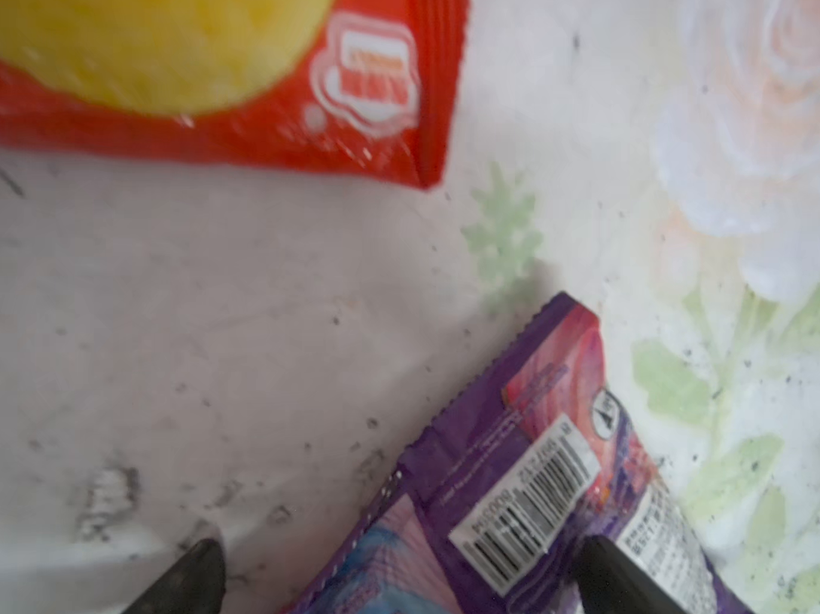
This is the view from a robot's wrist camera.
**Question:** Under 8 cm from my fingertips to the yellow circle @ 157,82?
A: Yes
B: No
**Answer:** B

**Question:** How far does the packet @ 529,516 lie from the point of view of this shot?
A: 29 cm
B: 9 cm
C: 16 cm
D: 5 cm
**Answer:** B

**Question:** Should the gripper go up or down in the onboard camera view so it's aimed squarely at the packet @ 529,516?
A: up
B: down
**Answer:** A

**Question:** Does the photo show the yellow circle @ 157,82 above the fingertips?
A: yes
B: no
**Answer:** A

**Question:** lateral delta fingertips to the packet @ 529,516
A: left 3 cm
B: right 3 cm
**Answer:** B

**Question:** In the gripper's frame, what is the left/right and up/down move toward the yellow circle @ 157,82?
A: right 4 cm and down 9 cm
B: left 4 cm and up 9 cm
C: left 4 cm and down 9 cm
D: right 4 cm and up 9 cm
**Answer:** B

